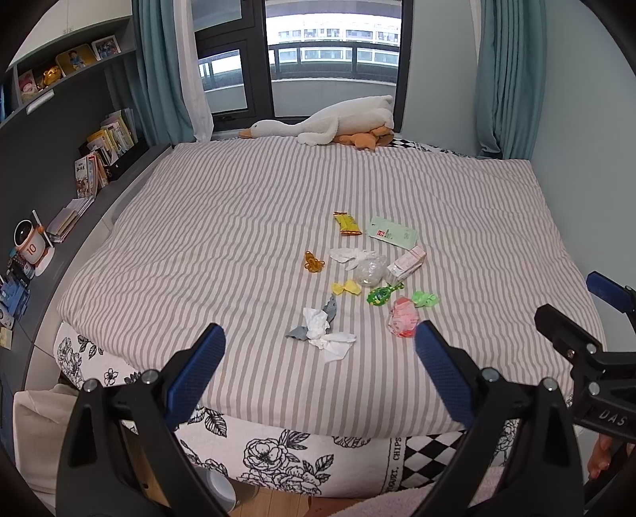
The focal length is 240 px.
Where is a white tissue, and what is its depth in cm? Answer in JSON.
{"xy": [334, 345], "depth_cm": 45.9}
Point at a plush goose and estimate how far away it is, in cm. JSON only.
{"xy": [356, 115], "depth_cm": 95.1}
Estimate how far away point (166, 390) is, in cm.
6.5
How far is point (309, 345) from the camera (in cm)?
46.4
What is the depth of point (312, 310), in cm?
48.3
